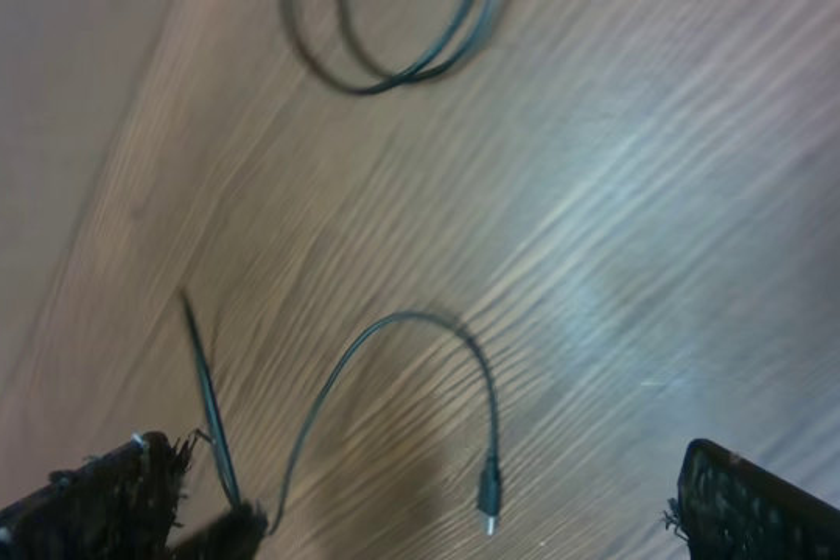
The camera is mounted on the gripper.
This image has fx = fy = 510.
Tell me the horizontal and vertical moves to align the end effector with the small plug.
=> About 33 millimeters right and 201 millimeters down.
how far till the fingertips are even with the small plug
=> 170 millimeters along the approach axis.
